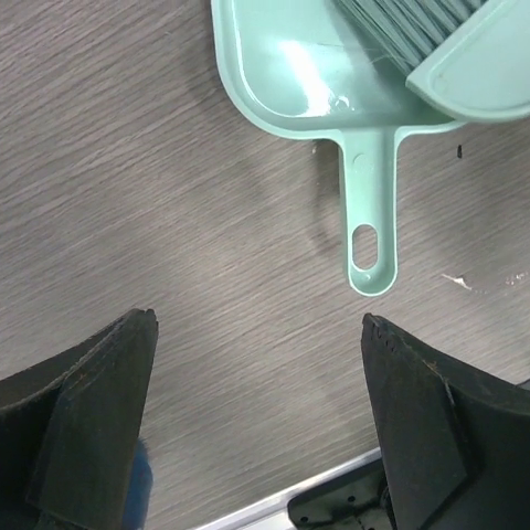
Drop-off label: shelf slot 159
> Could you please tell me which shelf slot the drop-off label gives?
Slot 159
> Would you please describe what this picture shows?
A mint green dustpan and brush lie on a grey wood-grain surface, with two dark gripper fingers at the lower edges of the view.
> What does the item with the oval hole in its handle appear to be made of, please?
It appears to be made of smooth, shiny plastic.
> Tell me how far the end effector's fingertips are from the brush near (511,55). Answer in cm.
15.5
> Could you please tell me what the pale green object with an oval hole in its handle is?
A dustpan
